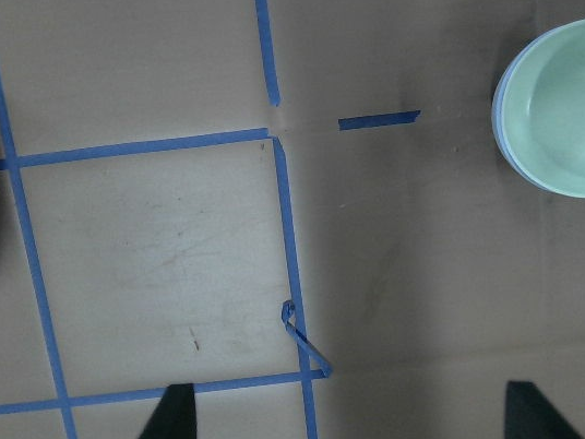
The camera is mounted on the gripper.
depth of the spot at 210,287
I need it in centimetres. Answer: Approx. 49 cm.
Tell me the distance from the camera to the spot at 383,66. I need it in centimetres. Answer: Approx. 44 cm.
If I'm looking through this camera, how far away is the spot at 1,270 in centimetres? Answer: Approx. 49 cm.
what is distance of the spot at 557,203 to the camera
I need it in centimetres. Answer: Approx. 46 cm.
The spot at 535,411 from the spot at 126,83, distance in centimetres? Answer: Approx. 42 cm.
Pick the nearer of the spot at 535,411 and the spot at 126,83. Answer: The spot at 535,411.
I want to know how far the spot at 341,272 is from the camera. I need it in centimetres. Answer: Approx. 48 cm.
